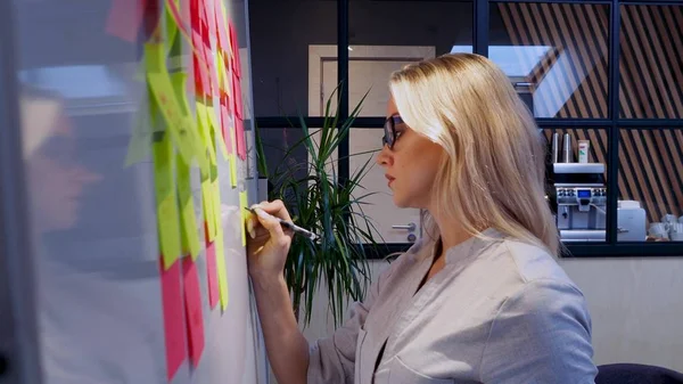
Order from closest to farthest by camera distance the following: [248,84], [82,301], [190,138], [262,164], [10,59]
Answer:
1. [10,59]
2. [82,301]
3. [190,138]
4. [248,84]
5. [262,164]

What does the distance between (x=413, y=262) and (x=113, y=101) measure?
1.06 meters

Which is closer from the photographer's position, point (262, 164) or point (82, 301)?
point (82, 301)

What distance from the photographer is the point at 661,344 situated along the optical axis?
410 centimetres

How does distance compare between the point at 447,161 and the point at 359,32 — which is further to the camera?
the point at 359,32

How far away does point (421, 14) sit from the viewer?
5277mm

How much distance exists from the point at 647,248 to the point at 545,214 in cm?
345

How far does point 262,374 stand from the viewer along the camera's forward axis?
1.31m

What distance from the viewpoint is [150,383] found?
1.11 feet

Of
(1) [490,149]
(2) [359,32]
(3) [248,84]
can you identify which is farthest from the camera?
(2) [359,32]

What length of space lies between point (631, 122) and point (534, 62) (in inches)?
54.4

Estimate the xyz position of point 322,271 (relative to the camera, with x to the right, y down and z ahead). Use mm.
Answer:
(-90, 383, 3170)

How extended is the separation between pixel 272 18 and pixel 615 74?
228cm

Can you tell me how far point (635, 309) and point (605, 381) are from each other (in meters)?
1.98

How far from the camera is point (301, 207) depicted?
2.85 m

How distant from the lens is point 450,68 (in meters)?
1.10

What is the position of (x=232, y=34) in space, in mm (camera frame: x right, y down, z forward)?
(-174, -252, 1060)

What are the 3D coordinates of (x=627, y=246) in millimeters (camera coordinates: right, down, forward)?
(1783, 340, 4113)

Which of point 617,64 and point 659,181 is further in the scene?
point 659,181

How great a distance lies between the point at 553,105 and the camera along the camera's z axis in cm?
527

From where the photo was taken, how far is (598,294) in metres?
4.07

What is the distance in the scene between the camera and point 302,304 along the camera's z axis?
3723 mm

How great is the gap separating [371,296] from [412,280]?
0.19 meters
